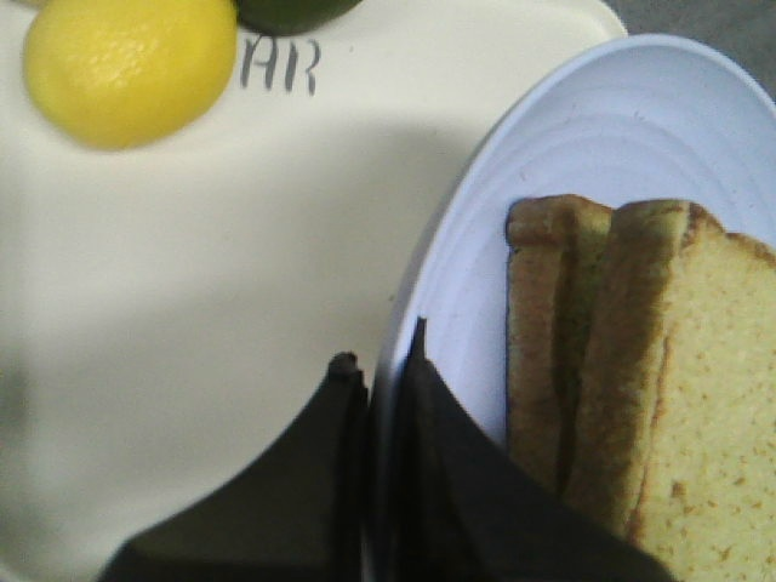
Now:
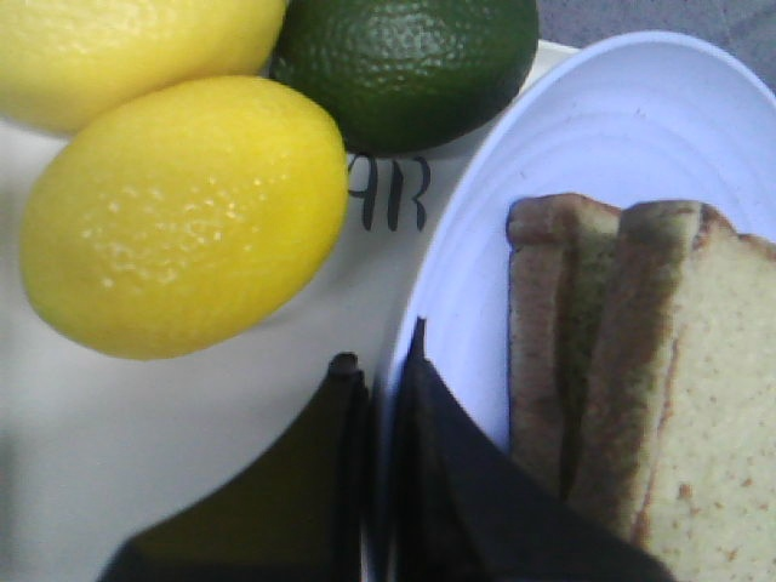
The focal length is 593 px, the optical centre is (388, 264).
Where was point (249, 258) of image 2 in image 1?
[165, 76]
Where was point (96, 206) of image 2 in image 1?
[66, 36]
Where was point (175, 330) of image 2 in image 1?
[120, 118]
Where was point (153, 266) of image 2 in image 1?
[103, 73]
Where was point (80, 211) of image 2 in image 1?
[57, 39]
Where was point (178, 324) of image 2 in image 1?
[122, 113]
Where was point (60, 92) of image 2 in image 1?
out of view
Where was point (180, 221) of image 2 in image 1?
[118, 47]
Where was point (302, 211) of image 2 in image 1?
[199, 48]
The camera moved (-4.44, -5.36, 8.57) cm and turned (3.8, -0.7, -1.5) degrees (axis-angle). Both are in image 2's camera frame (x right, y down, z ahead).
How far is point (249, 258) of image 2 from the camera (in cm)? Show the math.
In image 1: (165, 76)
Lens distortion: small
With the camera's turn undone = (165, 76) rotated by (-3.8, 0.7, 1.5) degrees = (182, 114)
Shift in y = 114 - 258 = -144 px
Pixels from centre = 114 - 264 = -150 px
Depth = (focal length · move down - pixels from centre · move ahead) / shift = (593 · (-5.36) - (-150) · 8.57) / (-144) = (-3178.48 - (-1285.5)) / (-144) = -1892.98 / (-144) = 13.1 cm
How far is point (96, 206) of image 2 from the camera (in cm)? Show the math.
In image 1: (66, 36)
Lens distortion: small
With the camera's turn undone = (66, 36) rotated by (-3.8, 0.7, 1.5) degrees = (88, 73)
Shift in y = 73 - 206 = -133 px
Pixels from centre = 73 - 264 = -191 px
Depth = (focal length · move down - pixels from centre · move ahead) / shift = (593 · (-5.36) - (-191) · 8.57) / (-133) = (-3178.48 - (-1636.87)) / (-133) = -1541.61 / (-133) = 11.6 cm
